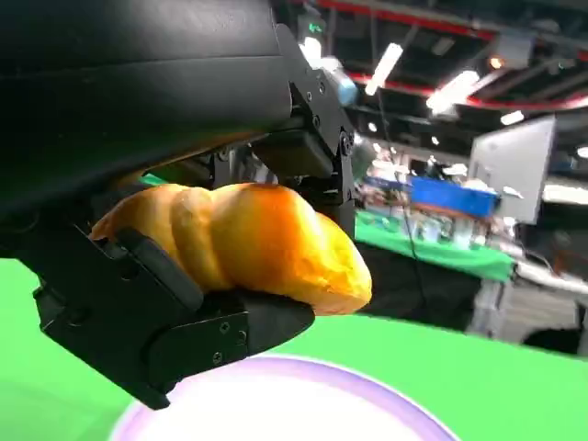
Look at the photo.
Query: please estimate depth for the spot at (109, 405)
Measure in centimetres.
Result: 22.7
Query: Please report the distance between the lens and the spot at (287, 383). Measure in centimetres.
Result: 26.3
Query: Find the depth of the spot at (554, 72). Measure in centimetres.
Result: 434.2
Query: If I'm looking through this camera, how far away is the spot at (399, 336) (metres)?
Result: 0.452
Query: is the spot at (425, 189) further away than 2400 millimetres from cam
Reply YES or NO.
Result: NO.
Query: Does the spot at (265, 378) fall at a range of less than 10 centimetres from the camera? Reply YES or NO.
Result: NO.
